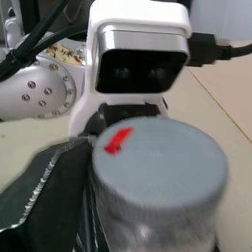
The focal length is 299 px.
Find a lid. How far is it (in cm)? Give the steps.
Location: (159, 159)
Opposite edges: (93, 168), (226, 168)
Span in the image = 226 - 93 = 133 px
Real span ≈ 4.3 cm
Distance = focal length · real span / span in the image = 299 · 4.3 / 133 = 9.7 cm
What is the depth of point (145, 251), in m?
0.088
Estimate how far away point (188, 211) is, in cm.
8.3
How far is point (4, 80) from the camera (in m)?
0.200
